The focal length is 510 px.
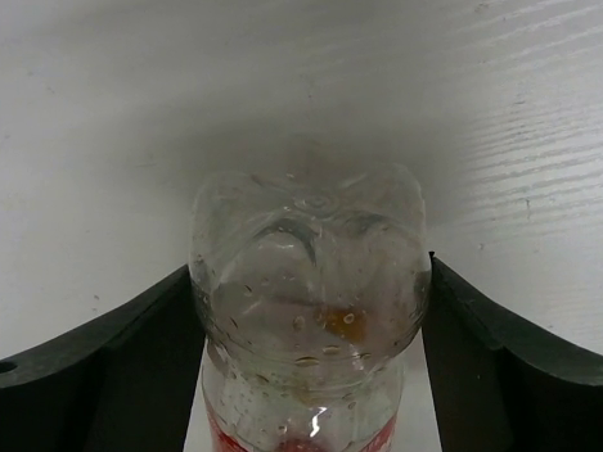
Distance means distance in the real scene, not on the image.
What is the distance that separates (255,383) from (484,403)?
0.067m

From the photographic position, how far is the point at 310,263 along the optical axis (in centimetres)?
13.0

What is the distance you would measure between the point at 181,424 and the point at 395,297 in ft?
0.198

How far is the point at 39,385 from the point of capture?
67mm

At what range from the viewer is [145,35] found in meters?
0.138

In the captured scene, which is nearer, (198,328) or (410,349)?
(198,328)

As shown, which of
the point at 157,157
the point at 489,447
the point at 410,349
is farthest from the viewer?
the point at 410,349

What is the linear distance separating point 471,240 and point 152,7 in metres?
0.114

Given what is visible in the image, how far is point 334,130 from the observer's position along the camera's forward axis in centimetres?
14.3

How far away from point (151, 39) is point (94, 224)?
70 millimetres

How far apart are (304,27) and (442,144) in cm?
5.0

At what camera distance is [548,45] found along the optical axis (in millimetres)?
122

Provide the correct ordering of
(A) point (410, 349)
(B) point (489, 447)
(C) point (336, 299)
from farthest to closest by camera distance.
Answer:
1. (A) point (410, 349)
2. (C) point (336, 299)
3. (B) point (489, 447)

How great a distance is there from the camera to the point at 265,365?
0.131 metres

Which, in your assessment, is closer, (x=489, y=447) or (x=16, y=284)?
(x=489, y=447)

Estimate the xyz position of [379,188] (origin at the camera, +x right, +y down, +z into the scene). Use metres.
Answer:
(0.023, -0.011, 0.149)

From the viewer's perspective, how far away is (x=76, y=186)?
169 mm

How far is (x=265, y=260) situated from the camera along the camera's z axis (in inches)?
5.13

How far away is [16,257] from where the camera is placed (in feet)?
0.629

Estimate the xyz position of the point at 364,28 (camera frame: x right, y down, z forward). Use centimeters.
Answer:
(1.6, -5.0, 12.7)

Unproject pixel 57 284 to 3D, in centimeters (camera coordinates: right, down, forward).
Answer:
(-9.1, 2.2, 19.6)

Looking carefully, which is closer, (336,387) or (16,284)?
(336,387)

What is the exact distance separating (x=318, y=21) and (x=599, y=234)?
0.341 ft
